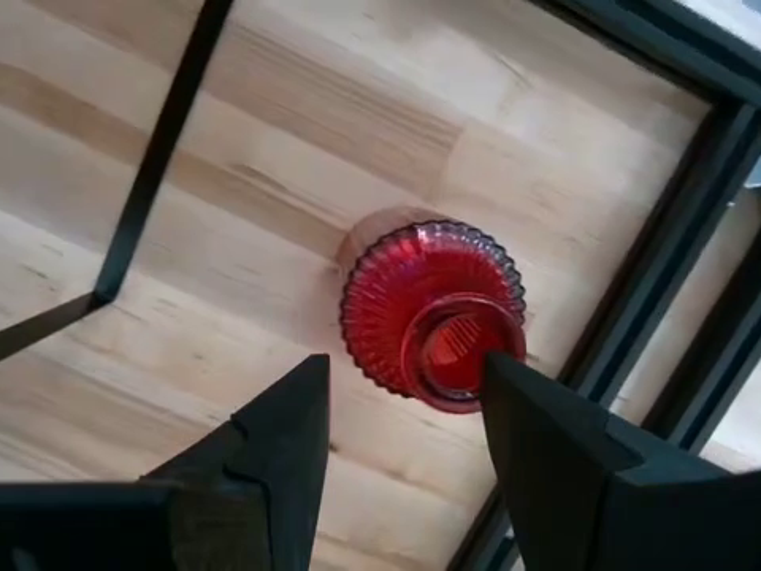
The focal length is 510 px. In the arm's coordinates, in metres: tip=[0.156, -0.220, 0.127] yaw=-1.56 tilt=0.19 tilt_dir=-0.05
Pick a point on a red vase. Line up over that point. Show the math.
Red vase: pixel (432, 310)
Spot straight below the gripper: (401, 351)
Offset right in the picture ≈ 0.007 m
Offset up in the picture ≈ 0.010 m
Picture right, in the arm's axes = (cos(yaw), sin(yaw)) = (cos(-1.56), sin(-1.56)) = (0.011, -1.000)
Picture up, in the arm's axes = (-sin(yaw), cos(yaw)) = (1.000, 0.011)
Move = offset right · picture right + offset up · picture up = 0.007 · (0.011, -1.000) + 0.010 · (1.000, 0.011) = (0.010, -0.007) m
Goal = tip + move = (0.156, -0.220) + (0.010, -0.007) = (0.166, -0.227) m
Distance to move = √(0.010² + (-0.007)²) = 0.012 m
Lined up before moving (within 0.02 m)? 0.012 < 0.02, so yes
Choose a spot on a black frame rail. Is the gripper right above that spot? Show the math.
Black frame rail: pixel (653, 292)
Spot straight below the gripper: (401, 351)
Offset right in the picture ≈ 0.130 m
Offset up in the picture ≈ -0.006 m (measured parallel to the ground, though from here the point appears above the landing spot)
Picture right, in the arm's axes = (cos(yaw), sin(yaw)) = (cos(-1.56), sin(-1.56)) = (0.011, -1.000)
Picture up, in the arm's axes = (-sin(yaw), cos(yaw)) = (1.000, 0.011)
Move = offset right · picture right + offset up · picture up = 0.130 · (0.011, -1.000) + (-0.006) · (1.000, 0.011) = (-0.005, -0.130) m
Goal = tip + move = (0.156, -0.220) + (-0.005, -0.130) = (0.151, -0.350) m
Distance to move = √((-0.005)² + (-0.130)²) = 0.130 m
Lined up (within 0.02 m)? 0.130 ≥ 0.02, so no
